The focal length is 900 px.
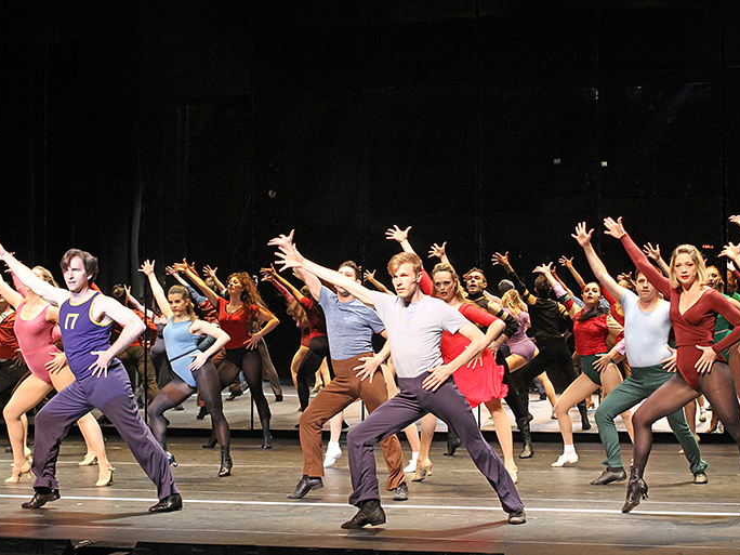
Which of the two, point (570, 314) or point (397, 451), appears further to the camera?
point (570, 314)

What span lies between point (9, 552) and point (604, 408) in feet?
13.8

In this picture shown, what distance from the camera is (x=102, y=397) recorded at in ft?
18.6

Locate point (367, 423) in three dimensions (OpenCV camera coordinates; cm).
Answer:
(-2, 87, 535)

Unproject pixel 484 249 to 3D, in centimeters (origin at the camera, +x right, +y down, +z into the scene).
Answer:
(123, -30, 965)

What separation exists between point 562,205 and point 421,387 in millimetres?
4756

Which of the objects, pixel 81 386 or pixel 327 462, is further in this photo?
pixel 327 462

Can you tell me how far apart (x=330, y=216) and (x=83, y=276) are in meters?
4.37

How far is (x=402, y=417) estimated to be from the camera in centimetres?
533

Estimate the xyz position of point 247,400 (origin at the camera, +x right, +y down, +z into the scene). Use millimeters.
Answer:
(-1367, 1373, 9978)

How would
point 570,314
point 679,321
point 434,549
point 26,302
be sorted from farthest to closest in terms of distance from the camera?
point 570,314 → point 26,302 → point 679,321 → point 434,549

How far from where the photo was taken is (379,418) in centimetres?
536

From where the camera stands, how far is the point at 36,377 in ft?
23.1

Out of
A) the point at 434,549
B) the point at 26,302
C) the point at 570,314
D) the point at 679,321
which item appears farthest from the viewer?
the point at 570,314

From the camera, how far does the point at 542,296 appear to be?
9345 mm

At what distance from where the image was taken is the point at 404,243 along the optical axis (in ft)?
23.7

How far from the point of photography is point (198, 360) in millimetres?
7294

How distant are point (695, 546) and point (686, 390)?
1.12 m

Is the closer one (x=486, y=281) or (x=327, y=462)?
(x=327, y=462)

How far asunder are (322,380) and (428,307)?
4680 mm

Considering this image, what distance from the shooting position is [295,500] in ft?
20.7

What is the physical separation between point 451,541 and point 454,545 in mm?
146

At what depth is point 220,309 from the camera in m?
9.32
